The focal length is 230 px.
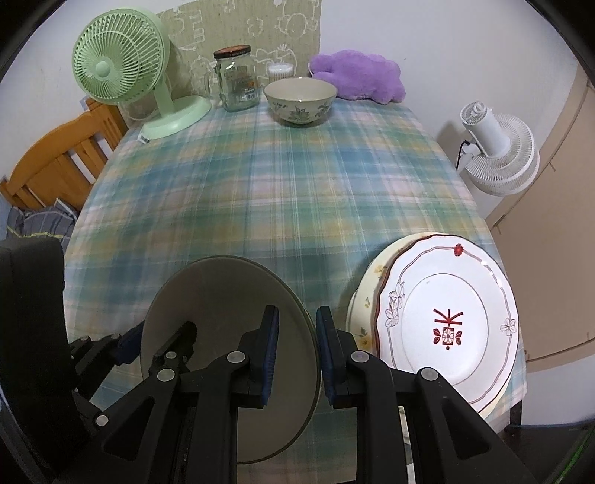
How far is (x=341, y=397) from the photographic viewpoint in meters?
0.06

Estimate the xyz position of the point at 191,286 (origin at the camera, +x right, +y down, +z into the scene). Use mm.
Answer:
(-66, 20, 134)

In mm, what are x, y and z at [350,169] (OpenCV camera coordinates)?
(79, -122, 306)

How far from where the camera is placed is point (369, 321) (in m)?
0.17

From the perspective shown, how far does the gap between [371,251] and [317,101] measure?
0.23 metres

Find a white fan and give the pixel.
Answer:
[494,156]

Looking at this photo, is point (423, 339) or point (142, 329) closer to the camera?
point (142, 329)

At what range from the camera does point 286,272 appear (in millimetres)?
235

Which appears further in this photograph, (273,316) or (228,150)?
(228,150)

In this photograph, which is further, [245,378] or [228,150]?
[228,150]

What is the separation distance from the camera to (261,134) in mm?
349

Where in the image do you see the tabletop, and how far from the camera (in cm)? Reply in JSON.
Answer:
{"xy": [279, 185], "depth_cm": 29.0}

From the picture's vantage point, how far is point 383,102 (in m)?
0.41

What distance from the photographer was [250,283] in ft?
0.42

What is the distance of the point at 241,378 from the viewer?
0.07 m

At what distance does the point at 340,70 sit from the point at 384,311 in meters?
0.49

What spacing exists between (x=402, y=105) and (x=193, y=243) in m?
0.54

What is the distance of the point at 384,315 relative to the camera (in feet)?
0.54

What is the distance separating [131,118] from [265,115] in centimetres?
43.4
